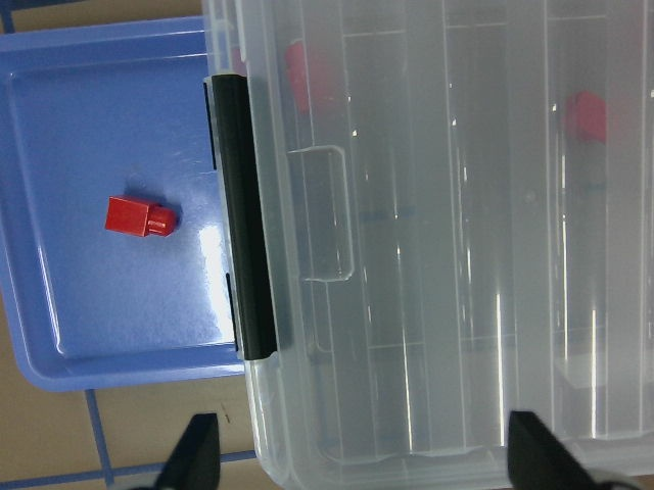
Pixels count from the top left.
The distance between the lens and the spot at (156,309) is 478 mm.
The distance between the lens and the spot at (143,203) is 436 mm.
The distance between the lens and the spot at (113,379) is 470 mm.
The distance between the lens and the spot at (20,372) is 489 mm.
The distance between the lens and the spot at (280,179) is 298 mm.
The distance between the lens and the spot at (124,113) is 449 mm.
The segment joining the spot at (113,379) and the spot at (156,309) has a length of 79 mm.
